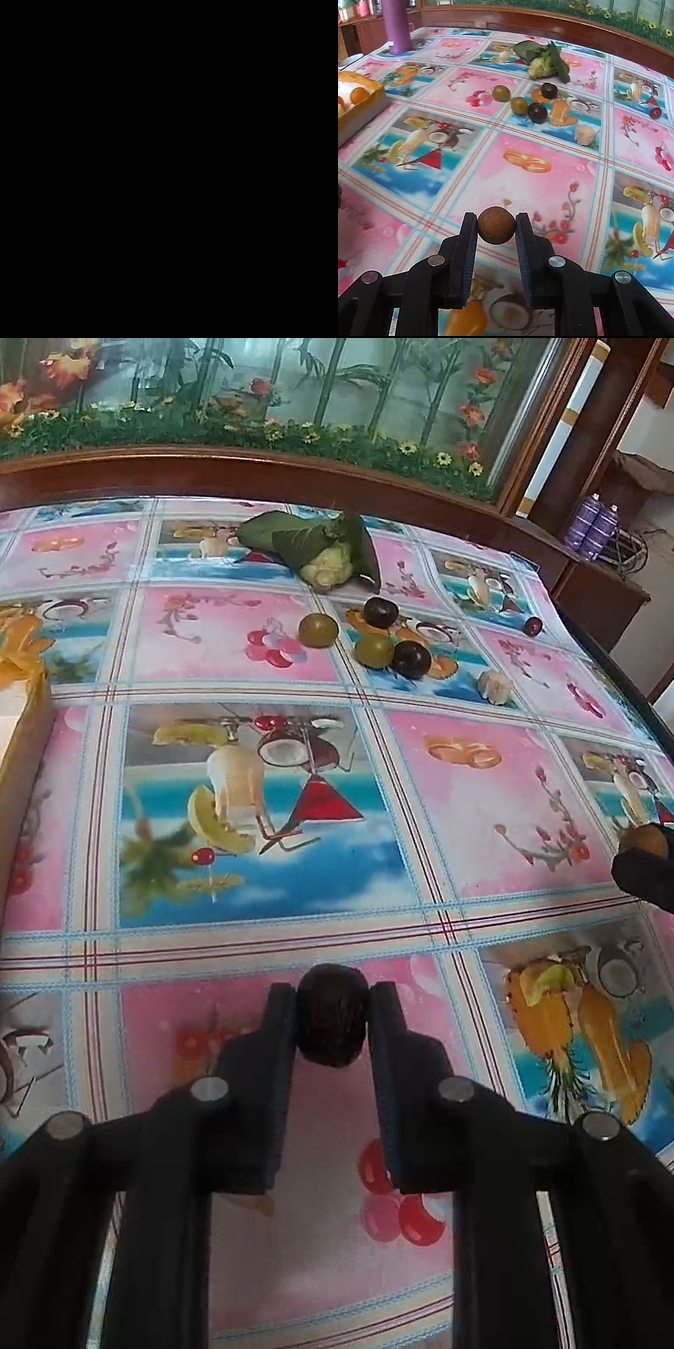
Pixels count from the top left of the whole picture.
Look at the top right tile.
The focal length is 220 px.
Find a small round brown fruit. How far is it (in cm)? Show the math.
Location: (496, 226)
Edges: (496, 206), (496, 244)
Size in pixels = 244 - 206 = 38 px
True size ≈ 2.0 cm
Distance from the camera = focal length * true size / size in pixels = 220 * 2.0 / 38 = 11.6 cm
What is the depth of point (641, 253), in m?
0.161
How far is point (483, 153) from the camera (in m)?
0.244
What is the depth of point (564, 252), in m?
0.169
